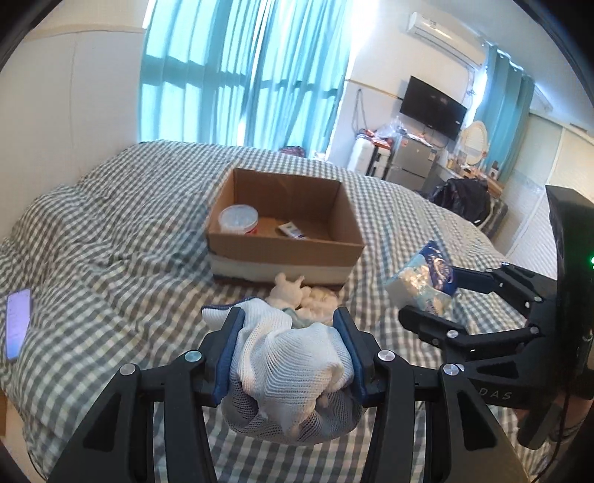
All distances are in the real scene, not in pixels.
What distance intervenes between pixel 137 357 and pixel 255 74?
7.979 feet

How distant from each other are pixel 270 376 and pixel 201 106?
1.539m

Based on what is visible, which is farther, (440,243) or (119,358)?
(440,243)

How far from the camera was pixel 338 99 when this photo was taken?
6.099ft

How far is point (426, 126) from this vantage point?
5.723ft

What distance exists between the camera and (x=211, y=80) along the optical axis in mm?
1082

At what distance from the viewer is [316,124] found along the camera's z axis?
2.107 meters

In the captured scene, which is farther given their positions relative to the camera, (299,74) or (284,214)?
(299,74)

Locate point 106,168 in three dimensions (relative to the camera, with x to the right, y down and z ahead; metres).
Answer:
(-0.557, -0.265, 0.494)

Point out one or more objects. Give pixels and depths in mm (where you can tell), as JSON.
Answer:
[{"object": "checked bedspread", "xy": [111, 223], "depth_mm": 391}, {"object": "cardboard box", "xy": [282, 256], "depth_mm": 308}, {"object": "phone", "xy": [19, 323]}, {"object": "pale plush toy", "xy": [288, 294], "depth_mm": 315}, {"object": "white tub", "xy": [238, 220], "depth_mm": 338}, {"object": "small tube", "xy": [291, 230], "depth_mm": 450}]

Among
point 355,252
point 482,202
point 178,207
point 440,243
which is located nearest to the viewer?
point 355,252

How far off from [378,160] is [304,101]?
100.4 cm

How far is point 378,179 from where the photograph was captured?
696 mm

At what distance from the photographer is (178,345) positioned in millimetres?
254

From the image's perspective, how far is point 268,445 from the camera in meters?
0.177

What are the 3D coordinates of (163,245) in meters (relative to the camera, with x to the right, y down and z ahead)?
(-0.225, -0.017, 0.368)

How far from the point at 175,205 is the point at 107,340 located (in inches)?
12.36

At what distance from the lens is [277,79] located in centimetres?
179.7
